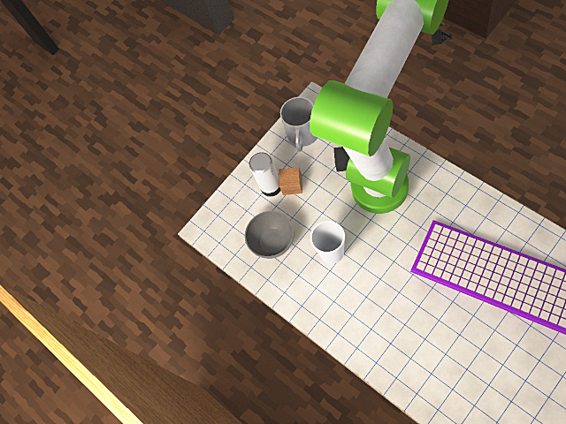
Let me know the depth of the cup at (328, 241). Answer in meters. Digits only.
1.46
If you stretched a string from the cup at (328, 241) straight to the cube at (290, 181), how long would it be, in meters? Digits only.
0.17
What's the range from the camera to the bowl at (269, 234), in meters? Digits only.
1.50
Is the block at (340, 159) at less than 0.69 metres from the camera? Reply YES or NO.
NO.
Along the camera's viewing axis, how much farther is the spot at (80, 392) than the spot at (336, 252), in meters? Digits only.
1.05
Determine whether the cube at (290, 181) is positioned at a distance of less than 2 metres from the camera. Reply YES or NO.
YES.
The spot at (451, 239) is how far from the camera, in meters? Digits only.
1.41
Which one is closer up, the spot at (348, 325) or the spot at (531, 208)?
spot at (348, 325)
